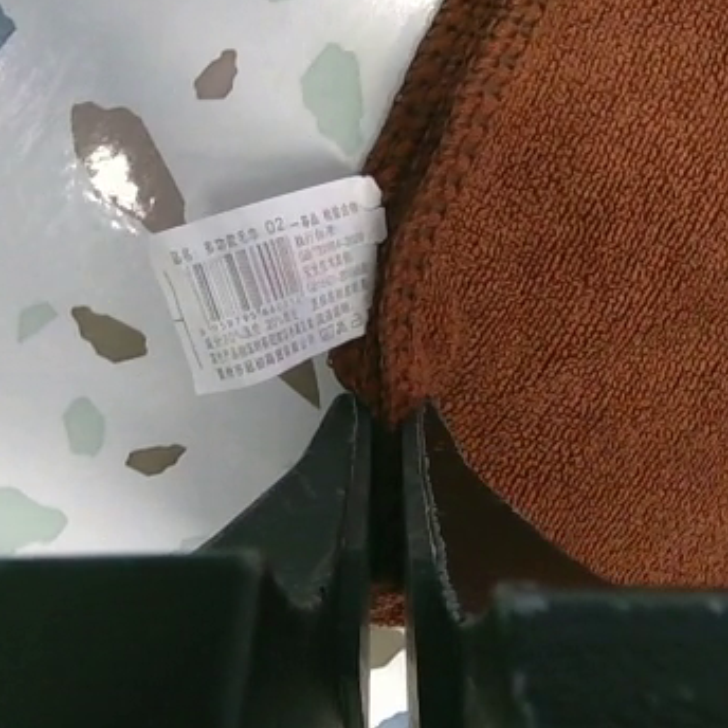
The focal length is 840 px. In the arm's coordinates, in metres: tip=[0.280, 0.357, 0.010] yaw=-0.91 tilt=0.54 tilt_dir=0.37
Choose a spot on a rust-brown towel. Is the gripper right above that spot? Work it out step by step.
Rust-brown towel: pixel (714, 161)
Going straight down, the gripper lands at: (387, 417)
Error right in the image ≈ 0.052 m
Error up in the image ≈ 0.046 m
Image right, in the arm's axes = (cos(yaw), sin(yaw)) = (cos(-0.91), sin(-0.91)) = (0.614, -0.790)
Image up, in the arm's axes = (-sin(yaw), cos(yaw)) = (0.790, 0.614)
Move = error right * image right + error up * image up = 0.052 * (0.614, -0.790) + 0.046 * (0.790, 0.614) = (0.068, -0.013) m
Target = tip + move = (0.280, 0.357) + (0.068, -0.013) = (0.348, 0.344) m
Distance to move = sqrt(0.068^2 + (-0.013)^2) = 0.069 m
Lined up (within 0.02 m)? 0.069 >= 0.02, so no
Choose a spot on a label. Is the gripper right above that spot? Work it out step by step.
Label: pixel (267, 282)
Going straight down, the gripper lands at: (387, 417)
Error right in the image ≈ -0.020 m
Error up in the image ≈ 0.031 m
Image right, in the arm's axes = (cos(yaw), sin(yaw)) = (cos(-0.91), sin(-0.91)) = (0.614, -0.790)
Image up, in the arm's axes = (-sin(yaw), cos(yaw)) = (0.790, 0.614)
Move = error right * image right + error up * image up = -0.020 * (0.614, -0.790) + 0.031 * (0.790, 0.614) = (0.012, 0.035) m
Target = tip + move = (0.280, 0.357) + (0.012, 0.035) = (0.292, 0.392) m
Distance to move = sqrt(0.012^2 + 0.035^2) = 0.037 m
Lined up (within 0.02 m)? 0.037 >= 0.02, so no
